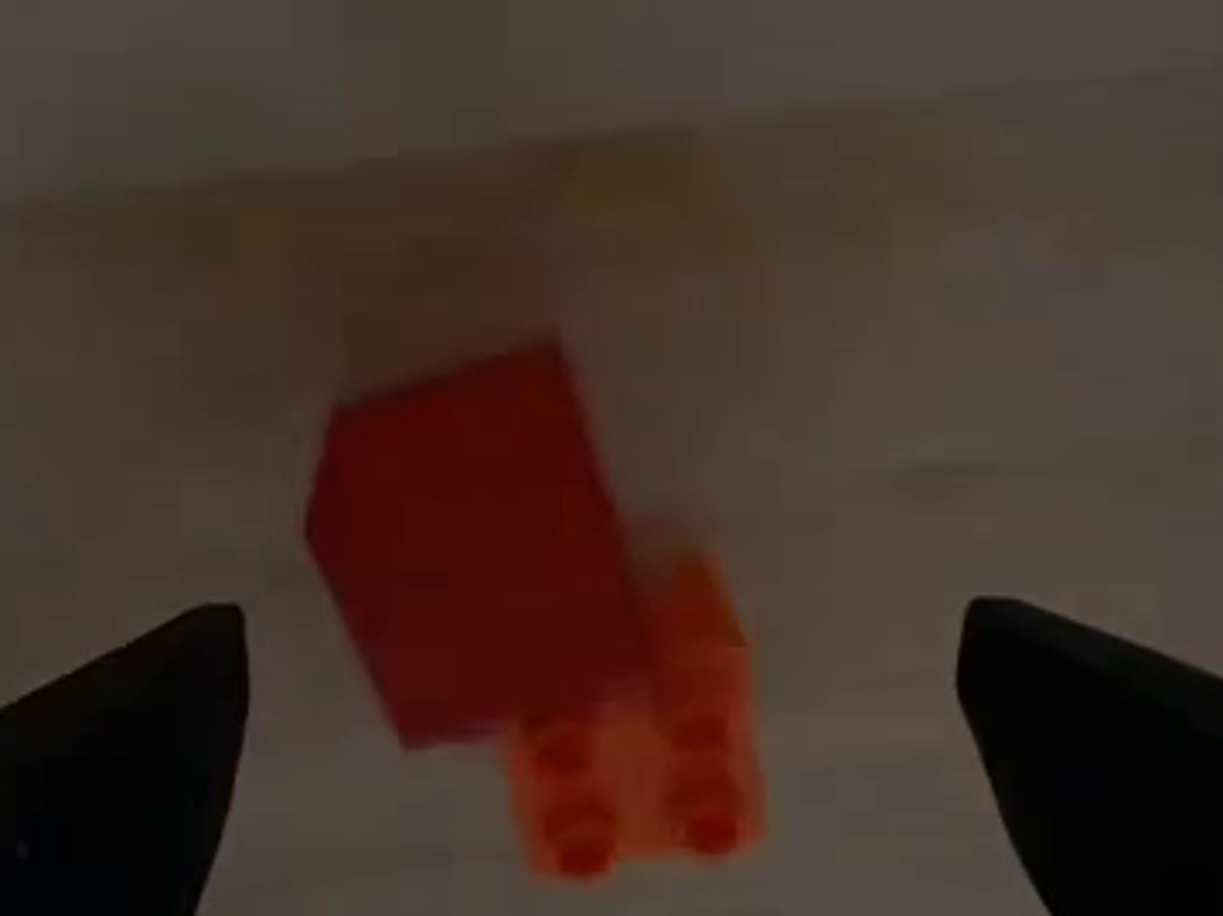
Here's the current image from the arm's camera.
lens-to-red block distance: 0.115m.
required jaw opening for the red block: 0.030m.
